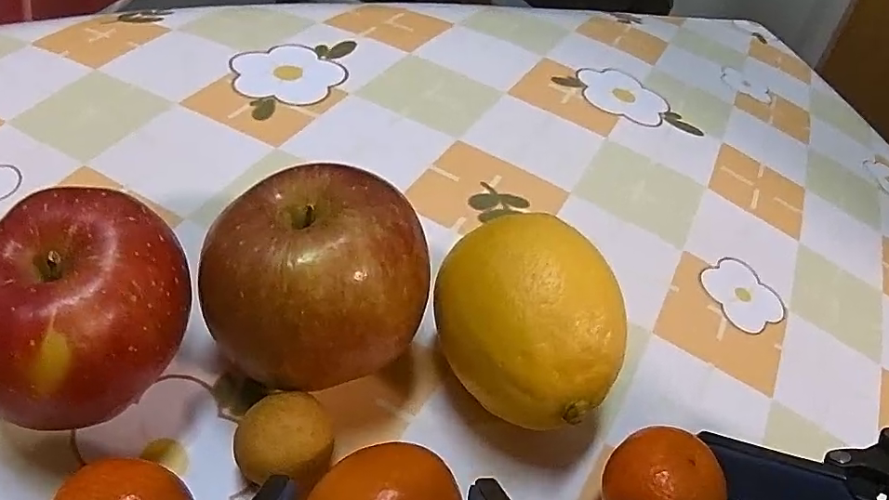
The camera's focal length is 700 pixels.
<question>Going sideways from the left border of the picture to the red apple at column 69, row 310, would the path cross the lemon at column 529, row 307's horizontal position?</question>
<answer>no</answer>
<question>Measuring sideways from the red apple, which edge of the frame, right or left, could a ruler reach in the shortest distance?</question>
<answer>left</answer>
